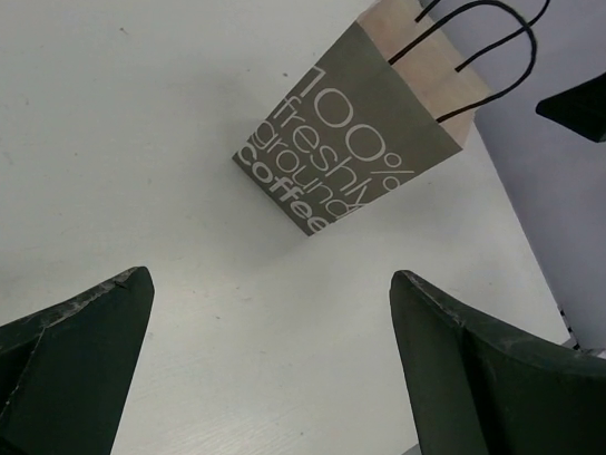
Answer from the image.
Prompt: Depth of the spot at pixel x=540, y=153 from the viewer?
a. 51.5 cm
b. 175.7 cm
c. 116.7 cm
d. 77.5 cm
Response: d

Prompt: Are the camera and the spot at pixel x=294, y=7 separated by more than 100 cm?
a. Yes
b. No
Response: b

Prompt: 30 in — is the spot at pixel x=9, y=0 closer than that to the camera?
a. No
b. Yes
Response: b

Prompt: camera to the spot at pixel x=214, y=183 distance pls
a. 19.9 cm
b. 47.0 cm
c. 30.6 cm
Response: b

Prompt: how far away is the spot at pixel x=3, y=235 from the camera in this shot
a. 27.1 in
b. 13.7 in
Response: b

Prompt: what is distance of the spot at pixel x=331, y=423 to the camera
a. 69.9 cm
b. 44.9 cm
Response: b

